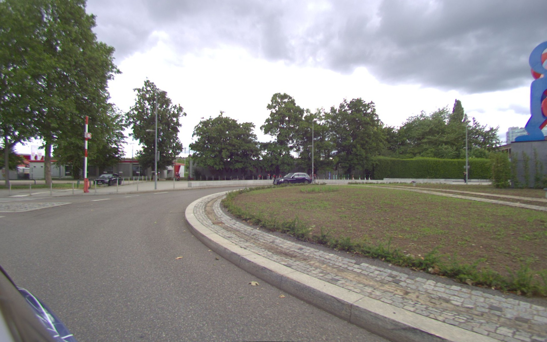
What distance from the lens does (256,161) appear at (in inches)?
1923

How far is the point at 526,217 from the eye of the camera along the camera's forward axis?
660 centimetres

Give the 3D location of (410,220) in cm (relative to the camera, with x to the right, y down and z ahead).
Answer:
(326, 113, 659)

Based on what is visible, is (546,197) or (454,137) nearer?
(546,197)

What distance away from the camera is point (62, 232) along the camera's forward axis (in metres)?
7.78

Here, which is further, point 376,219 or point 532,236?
point 376,219

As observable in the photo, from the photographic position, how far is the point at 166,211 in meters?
11.7

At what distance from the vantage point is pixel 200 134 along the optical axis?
1874 inches

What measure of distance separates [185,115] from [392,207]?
47.4 m

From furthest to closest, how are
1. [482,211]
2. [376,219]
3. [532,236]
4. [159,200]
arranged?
[159,200], [482,211], [376,219], [532,236]

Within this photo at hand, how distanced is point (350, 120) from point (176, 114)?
98.1ft

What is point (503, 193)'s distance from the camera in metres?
12.2

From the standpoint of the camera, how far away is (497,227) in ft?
18.7

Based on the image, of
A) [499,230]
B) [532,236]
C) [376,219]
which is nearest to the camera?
[532,236]

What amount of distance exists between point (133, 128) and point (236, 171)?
60.5ft

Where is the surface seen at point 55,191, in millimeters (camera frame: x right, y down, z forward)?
(-20458, 1958, 27240)

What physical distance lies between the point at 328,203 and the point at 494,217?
15.1 ft

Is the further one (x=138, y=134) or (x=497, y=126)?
(x=497, y=126)

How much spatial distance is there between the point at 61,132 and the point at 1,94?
30.7 ft

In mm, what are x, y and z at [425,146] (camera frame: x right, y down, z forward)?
(30595, -4470, 55584)

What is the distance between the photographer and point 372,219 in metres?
6.90

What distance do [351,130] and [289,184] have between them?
2600cm

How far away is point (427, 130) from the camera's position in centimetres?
5481
